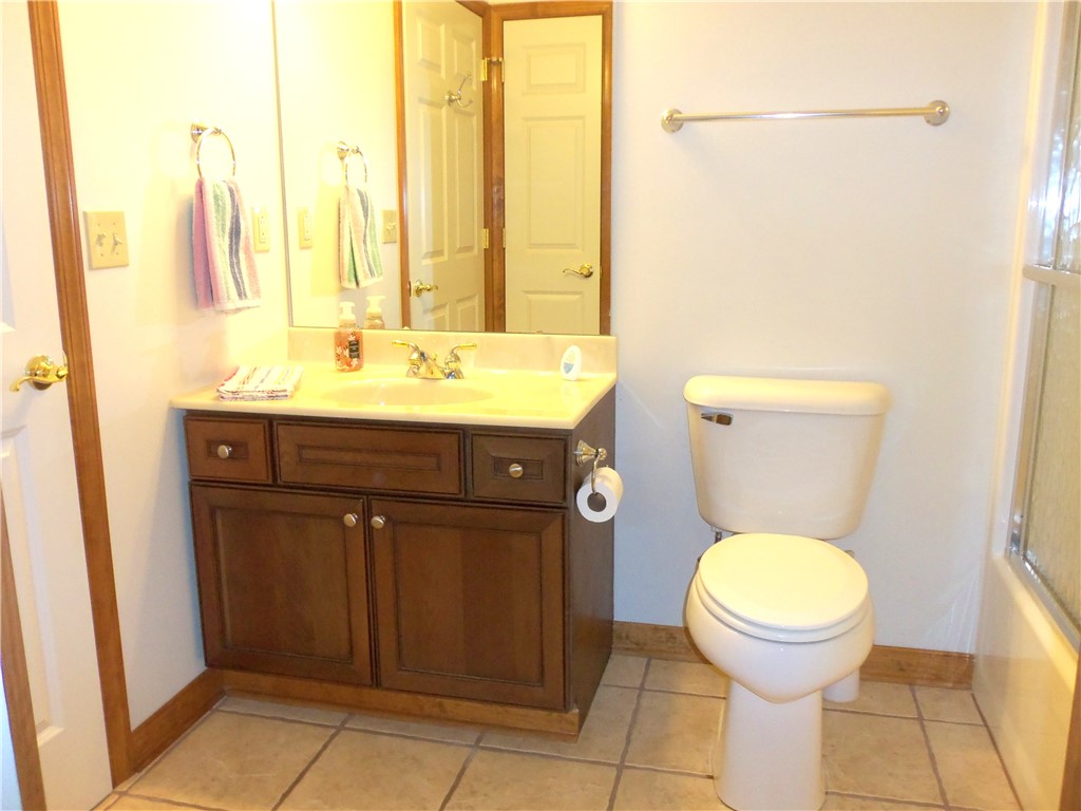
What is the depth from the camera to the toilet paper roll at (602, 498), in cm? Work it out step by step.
Edges: (601, 466), (600, 523)
Real span parallel to the image plane ≈ 12.4 cm
Span in pixels = √((601 - 600)² + (523 - 466)²) = 57 px
Focal length ≈ 870 px
Depth = focal length · real span / span in pixels = 870 · 12.4 / 57 = 189.3 cm
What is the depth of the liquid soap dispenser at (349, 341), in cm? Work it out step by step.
Edges: (346, 301), (349, 372)
Real span parallel to the image plane ≈ 19.1 cm
Span in pixels = √((349 - 346)² + (372 - 301)²) = 71 px
Depth = focal length · real span / span in pixels = 870 · 19.1 / 71 = 234.0 cm
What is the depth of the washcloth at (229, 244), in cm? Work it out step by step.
Edges: (217, 179), (229, 311)
Real span parallel to the image plane ≈ 31.6 cm
Span in pixels = √((229 - 217)² + (311 - 179)²) = 133 px
Depth = focal length · real span / span in pixels = 870 · 31.6 / 133 = 206.7 cm
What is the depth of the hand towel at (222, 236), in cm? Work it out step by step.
Edges: (214, 179), (230, 311)
Real span parallel to the image plane ≈ 31.7 cm
Span in pixels = √((230 - 214)² + (311 - 179)²) = 133 px
Depth = focal length · real span / span in pixels = 870 · 31.7 / 133 = 207.4 cm
